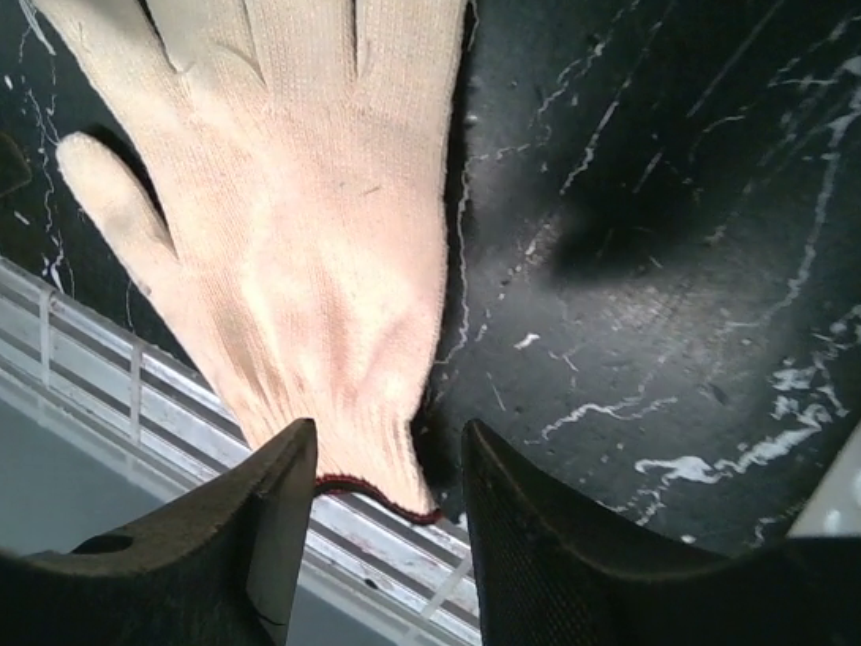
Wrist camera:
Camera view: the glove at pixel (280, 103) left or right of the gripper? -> left
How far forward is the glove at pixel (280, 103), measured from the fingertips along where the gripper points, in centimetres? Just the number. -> 7.7
